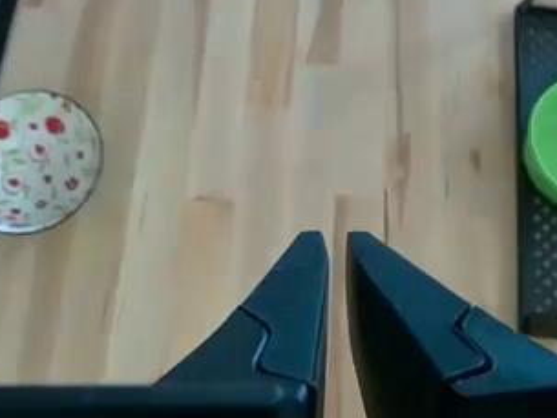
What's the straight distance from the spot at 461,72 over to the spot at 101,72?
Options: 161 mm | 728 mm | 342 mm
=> 342 mm
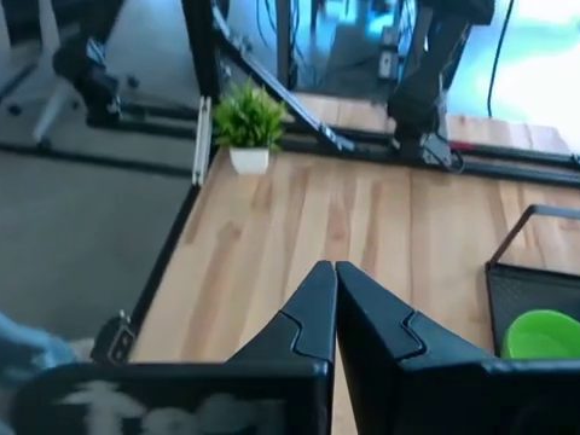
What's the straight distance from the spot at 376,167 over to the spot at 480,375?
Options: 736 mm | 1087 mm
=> 736 mm
